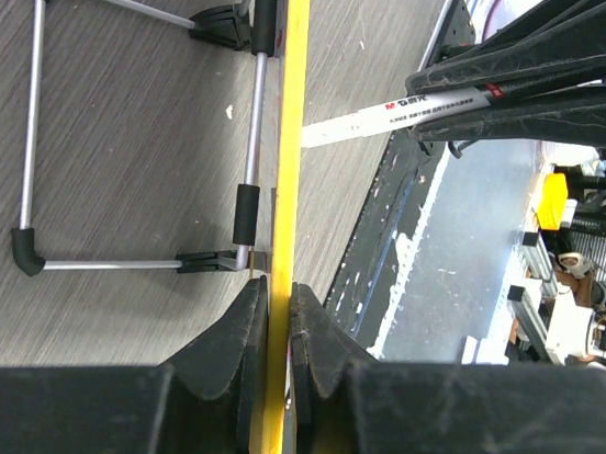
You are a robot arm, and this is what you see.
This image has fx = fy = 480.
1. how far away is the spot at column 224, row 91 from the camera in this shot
33.5 centimetres
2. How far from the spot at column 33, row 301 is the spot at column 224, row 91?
18.5 centimetres
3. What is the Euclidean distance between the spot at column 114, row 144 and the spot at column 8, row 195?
6.6 centimetres
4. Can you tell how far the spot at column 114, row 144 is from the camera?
27.5 centimetres
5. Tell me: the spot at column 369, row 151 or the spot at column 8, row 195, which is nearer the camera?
the spot at column 8, row 195
